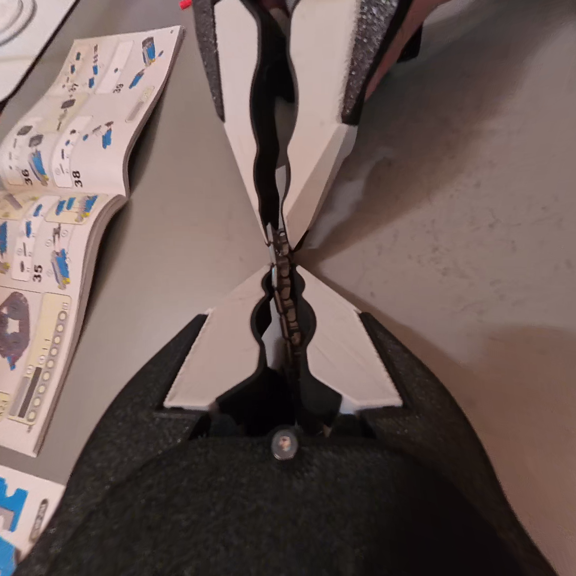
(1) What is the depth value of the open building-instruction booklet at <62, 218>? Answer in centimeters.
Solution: 17.5 cm
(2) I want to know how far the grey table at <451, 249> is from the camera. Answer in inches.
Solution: 5.7 in
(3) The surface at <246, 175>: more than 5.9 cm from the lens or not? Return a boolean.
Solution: true
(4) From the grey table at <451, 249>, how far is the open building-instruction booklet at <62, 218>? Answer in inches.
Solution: 10.4 in
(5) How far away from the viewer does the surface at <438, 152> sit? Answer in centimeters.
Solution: 16.0 cm
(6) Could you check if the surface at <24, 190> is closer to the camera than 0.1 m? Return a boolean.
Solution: false
